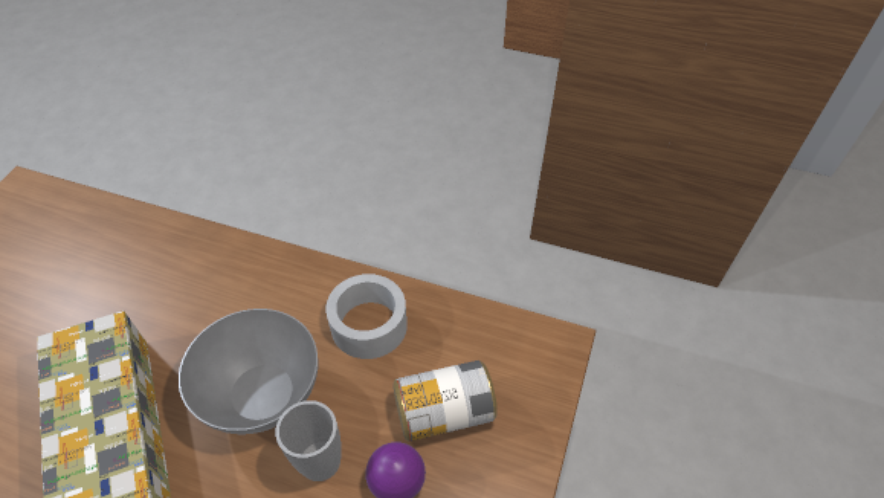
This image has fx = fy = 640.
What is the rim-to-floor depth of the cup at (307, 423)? 8.9 centimeters
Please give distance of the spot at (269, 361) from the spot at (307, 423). 13.1 centimeters
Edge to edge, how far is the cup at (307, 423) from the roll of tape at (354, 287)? 11.3 centimeters
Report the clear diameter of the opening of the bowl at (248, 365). 15.7 centimeters
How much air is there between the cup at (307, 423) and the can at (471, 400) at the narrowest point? 7.0 centimeters
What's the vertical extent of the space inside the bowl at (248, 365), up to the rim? 6.7 centimeters
